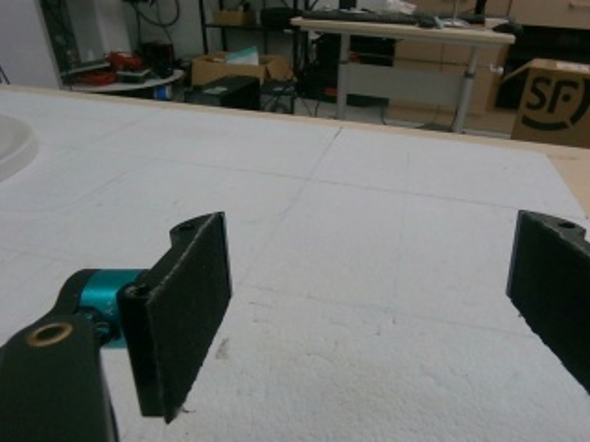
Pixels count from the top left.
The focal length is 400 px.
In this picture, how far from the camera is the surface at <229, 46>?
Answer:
325.8 centimetres
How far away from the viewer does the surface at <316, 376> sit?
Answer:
15.2 centimetres
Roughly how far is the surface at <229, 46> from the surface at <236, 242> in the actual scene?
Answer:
337.6 centimetres
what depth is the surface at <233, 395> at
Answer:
14.6 centimetres
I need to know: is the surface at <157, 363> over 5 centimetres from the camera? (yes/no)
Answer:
Yes
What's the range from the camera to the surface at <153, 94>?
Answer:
288.7 centimetres
